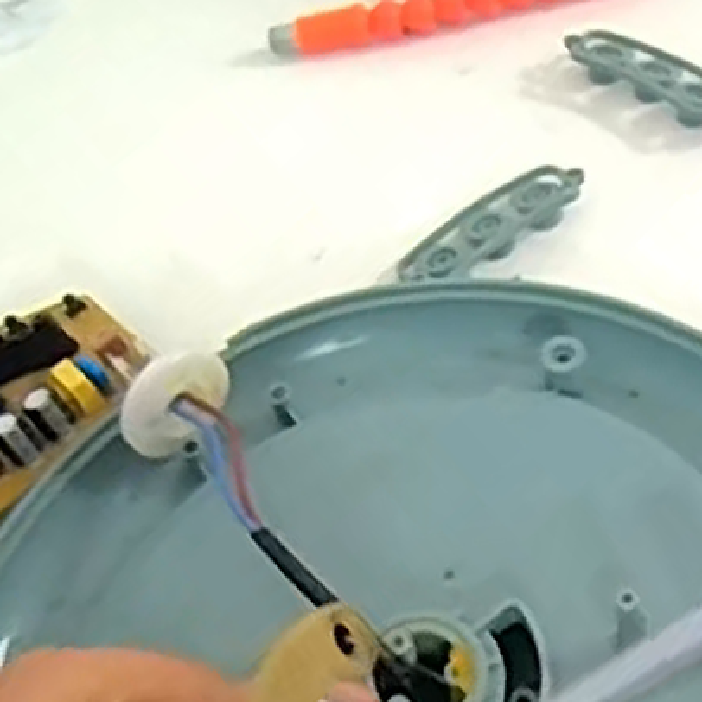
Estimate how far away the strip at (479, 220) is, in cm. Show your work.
Edge pixels: (396, 281), (582, 169)
Physical size ≈ 7.1 cm
Size in the image = √((582 - 396)² + (281 - 169)²) = 217 px
Focal length ≈ 1270 px
Depth = focal length × physical size / size in the image = 1270 × 7.1 / 217 = 41.6 cm
